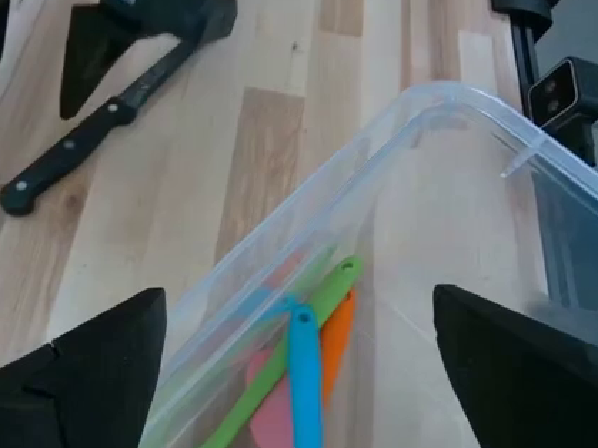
Checking: how far is pixel (370, 130) from my camera right now, in inches?

6.8

Range to pixel (511, 76), in inches?

16.7

At what distance from the camera does pixel (468, 106) appear, in inches?

7.3

If I'm looking through this camera, how far away is pixel (593, 53), in inches?

74.5

